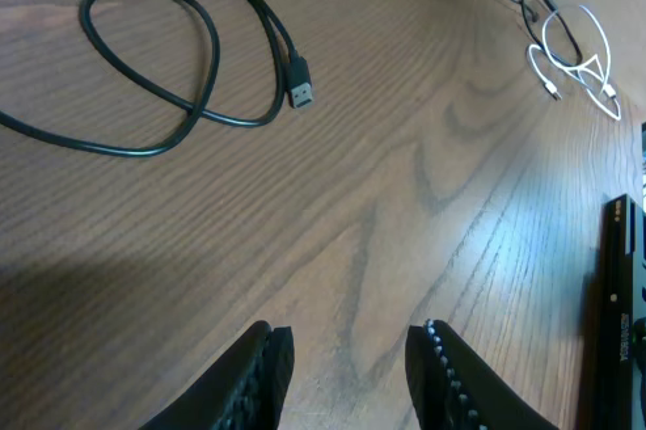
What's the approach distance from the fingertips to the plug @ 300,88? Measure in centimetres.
20.0 cm.
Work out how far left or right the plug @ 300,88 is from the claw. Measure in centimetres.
Left 3.2 cm.
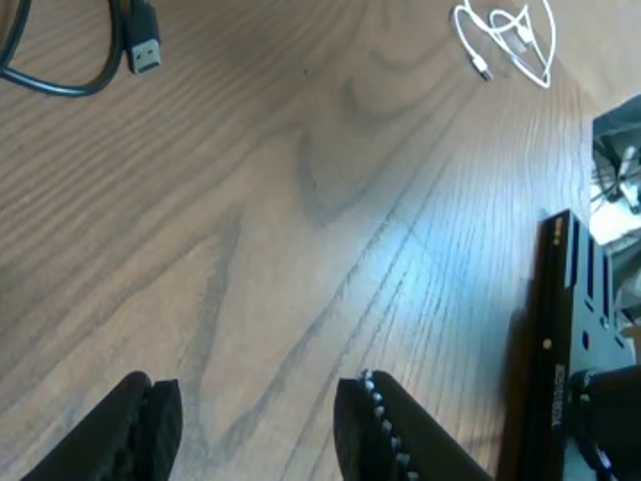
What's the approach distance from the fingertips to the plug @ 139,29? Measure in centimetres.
20.4 cm.
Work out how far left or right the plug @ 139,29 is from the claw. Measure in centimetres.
Left 5.6 cm.
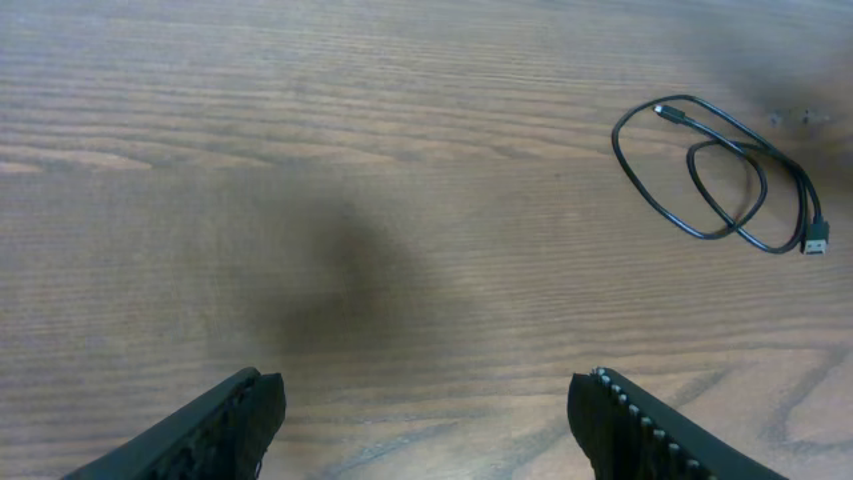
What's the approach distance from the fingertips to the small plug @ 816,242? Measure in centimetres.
24.9 cm.
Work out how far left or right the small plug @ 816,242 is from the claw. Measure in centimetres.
Right 32.1 cm.
